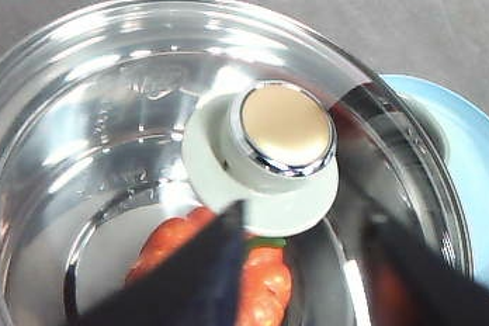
Lateral shift needed to align the end effector with the lid knob near [281, 128]? Report lengths in cm. Digits only. Use signs: + is right.

-0.9

How far in the gripper's pointing direction does the lid knob near [281, 128] lie beyond the fingertips? Report lengths in cm. Digits only.

11.5

